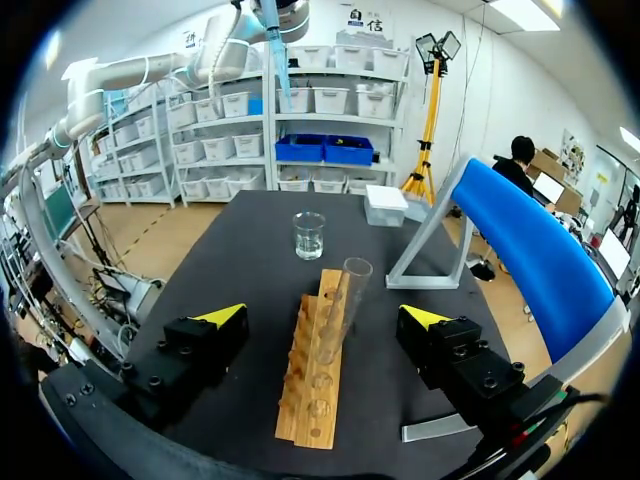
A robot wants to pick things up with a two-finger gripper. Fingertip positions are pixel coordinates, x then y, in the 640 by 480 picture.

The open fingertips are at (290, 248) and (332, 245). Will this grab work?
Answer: No

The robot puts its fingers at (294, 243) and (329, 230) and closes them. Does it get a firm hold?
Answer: Yes

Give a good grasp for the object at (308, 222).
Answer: [[289, 232], [329, 232]]

